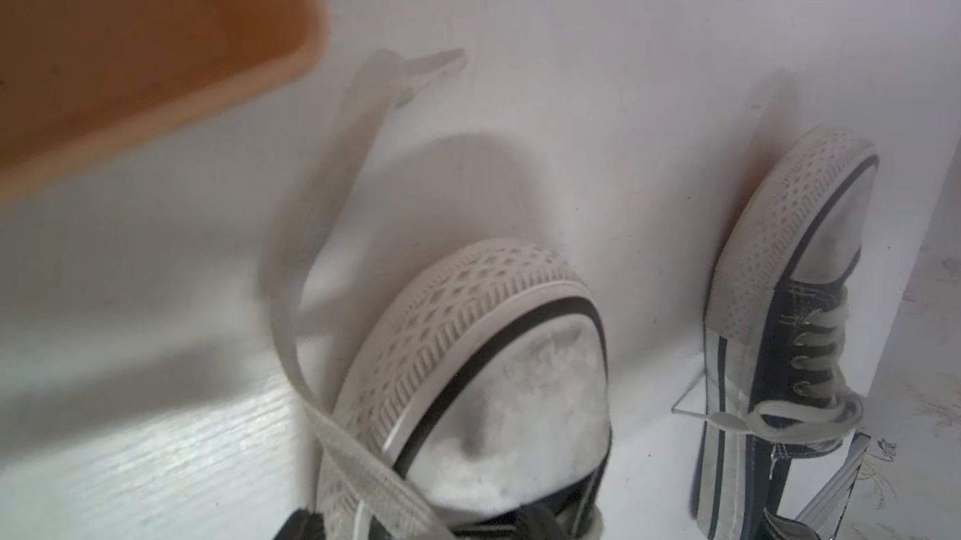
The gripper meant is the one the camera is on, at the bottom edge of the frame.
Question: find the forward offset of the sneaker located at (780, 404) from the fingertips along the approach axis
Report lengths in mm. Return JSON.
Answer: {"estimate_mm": 108}

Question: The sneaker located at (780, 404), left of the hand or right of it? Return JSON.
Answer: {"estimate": "right"}

